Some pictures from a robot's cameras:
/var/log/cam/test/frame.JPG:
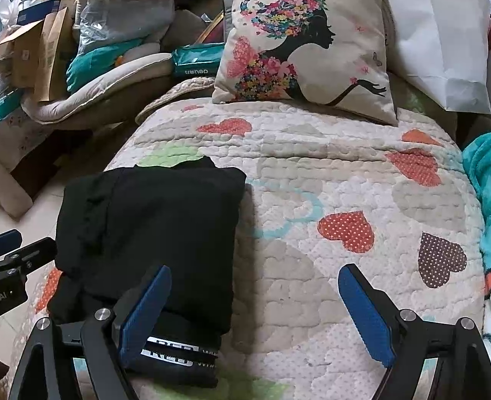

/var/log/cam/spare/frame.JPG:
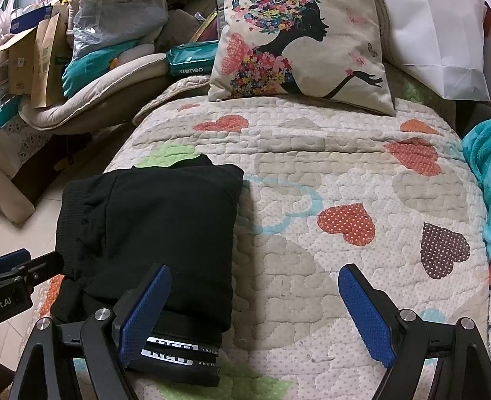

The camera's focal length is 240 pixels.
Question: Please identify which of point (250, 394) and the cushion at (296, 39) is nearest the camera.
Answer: point (250, 394)

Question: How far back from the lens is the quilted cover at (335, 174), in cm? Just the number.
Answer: 28

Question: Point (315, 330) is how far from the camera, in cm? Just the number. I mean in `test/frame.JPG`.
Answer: 16

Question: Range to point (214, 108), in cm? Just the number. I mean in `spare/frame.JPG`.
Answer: 42

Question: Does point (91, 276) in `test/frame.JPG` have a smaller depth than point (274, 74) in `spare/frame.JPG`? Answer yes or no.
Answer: yes

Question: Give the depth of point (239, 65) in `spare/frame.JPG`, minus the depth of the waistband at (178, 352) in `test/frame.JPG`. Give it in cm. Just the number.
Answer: 29

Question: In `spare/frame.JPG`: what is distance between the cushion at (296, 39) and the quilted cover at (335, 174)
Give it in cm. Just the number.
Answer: 27

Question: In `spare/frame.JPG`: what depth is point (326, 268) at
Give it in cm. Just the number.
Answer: 20

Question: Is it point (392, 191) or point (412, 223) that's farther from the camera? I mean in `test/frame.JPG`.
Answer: point (392, 191)

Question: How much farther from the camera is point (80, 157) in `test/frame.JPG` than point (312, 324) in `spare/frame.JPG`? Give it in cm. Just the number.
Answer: 84

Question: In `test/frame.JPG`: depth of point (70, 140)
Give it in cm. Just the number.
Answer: 93

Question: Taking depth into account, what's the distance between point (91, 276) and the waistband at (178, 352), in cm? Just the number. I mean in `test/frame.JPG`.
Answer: 10

